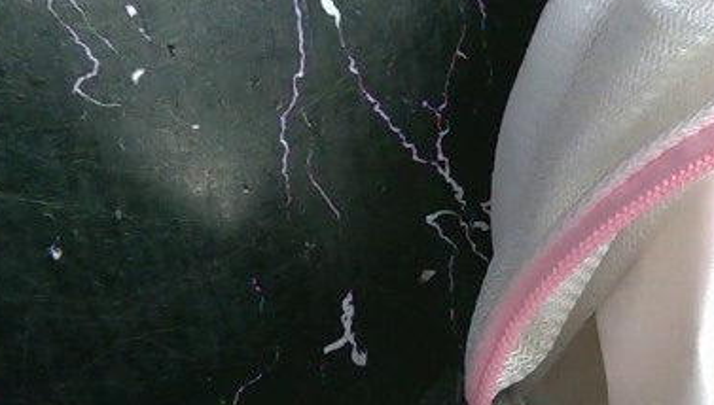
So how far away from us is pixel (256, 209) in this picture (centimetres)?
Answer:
Estimated at 14.5 cm.
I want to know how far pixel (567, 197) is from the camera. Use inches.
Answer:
Close to 4.5 in.
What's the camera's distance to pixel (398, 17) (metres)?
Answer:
I'd estimate 0.149 m.
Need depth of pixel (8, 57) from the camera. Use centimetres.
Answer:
12.3 cm from the camera.
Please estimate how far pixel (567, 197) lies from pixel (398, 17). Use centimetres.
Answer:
I'd say 5.1 cm.
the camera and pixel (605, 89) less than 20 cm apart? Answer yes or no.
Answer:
yes
